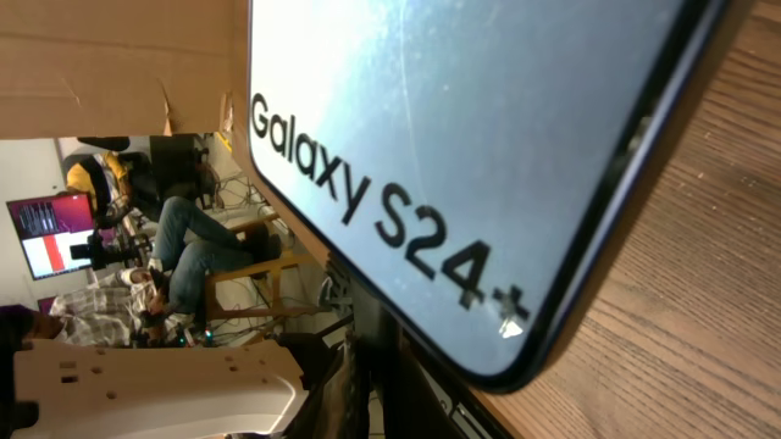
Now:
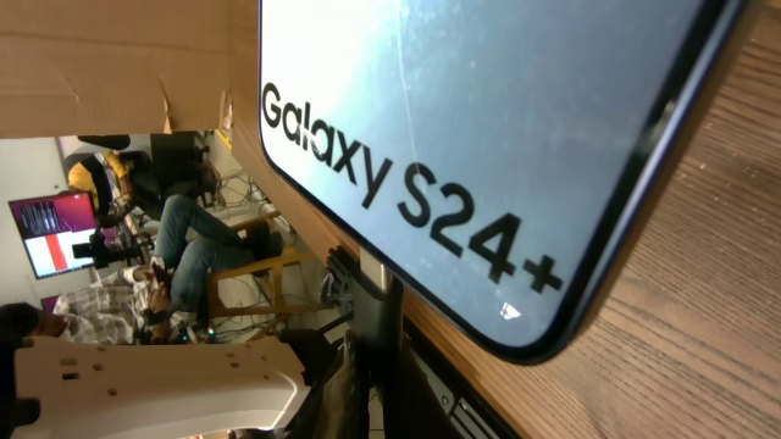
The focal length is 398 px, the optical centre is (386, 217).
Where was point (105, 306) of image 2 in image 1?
[102, 307]
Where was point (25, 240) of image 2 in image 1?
[22, 241]
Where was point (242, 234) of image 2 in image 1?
[240, 237]
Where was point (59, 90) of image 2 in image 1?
[59, 92]
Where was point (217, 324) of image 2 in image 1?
[215, 327]
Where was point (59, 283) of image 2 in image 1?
[56, 284]
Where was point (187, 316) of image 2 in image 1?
[184, 318]
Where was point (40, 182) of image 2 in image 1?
[39, 182]
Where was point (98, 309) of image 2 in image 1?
[94, 310]
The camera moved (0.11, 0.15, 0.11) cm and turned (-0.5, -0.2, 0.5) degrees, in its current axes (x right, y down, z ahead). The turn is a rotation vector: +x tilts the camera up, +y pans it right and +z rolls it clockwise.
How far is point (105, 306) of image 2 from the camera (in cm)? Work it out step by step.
In image 1: (102, 307)
Lens distortion: small
Corrected for the turn = (102, 307) rotated by (0.5, 0.2, -0.5) degrees = (105, 306)
Shift in x = 105 − 105 = 0 px, too small to triangulate
Depth by eye ≈ 184.5 cm
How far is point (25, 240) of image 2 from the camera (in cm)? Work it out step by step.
In image 1: (22, 241)
Lens distortion: small
Corrected for the turn = (22, 241) rotated by (0.5, 0.2, -0.5) degrees = (25, 241)
Shift in y = 241 − 240 = 1 px, too small to triangulate
Depth by eye ≈ 250.4 cm
